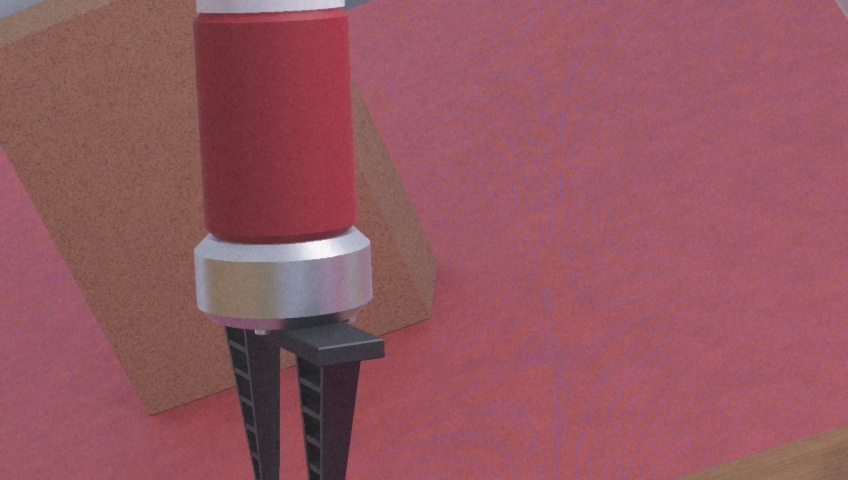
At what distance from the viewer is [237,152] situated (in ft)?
1.850

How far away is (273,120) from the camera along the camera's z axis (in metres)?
0.560

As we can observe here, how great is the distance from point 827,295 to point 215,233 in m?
2.269

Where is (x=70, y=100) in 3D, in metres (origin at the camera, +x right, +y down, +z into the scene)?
(-0.605, -0.239, 3.116)

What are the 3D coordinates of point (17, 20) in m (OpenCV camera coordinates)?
(-0.720, -0.389, 3.222)

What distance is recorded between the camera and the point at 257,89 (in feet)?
1.832

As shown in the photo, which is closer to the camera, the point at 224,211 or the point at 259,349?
the point at 224,211

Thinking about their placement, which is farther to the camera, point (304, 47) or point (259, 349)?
point (259, 349)

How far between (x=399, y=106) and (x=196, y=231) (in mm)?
1300

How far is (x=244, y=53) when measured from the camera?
0.557 meters

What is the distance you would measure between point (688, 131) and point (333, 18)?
3021mm

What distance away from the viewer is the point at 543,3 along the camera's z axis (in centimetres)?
469.4

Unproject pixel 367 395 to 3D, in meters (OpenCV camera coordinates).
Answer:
(-0.096, 0.263, 3.080)

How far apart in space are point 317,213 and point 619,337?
7.730ft

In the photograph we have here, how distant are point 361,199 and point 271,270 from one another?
2596 mm

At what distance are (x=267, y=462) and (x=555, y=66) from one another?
363.3 centimetres

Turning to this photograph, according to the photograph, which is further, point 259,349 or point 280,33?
point 259,349

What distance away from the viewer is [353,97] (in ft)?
10.701

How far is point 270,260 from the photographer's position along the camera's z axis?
0.564 metres

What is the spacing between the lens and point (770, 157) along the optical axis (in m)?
3.269

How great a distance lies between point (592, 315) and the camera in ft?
9.846
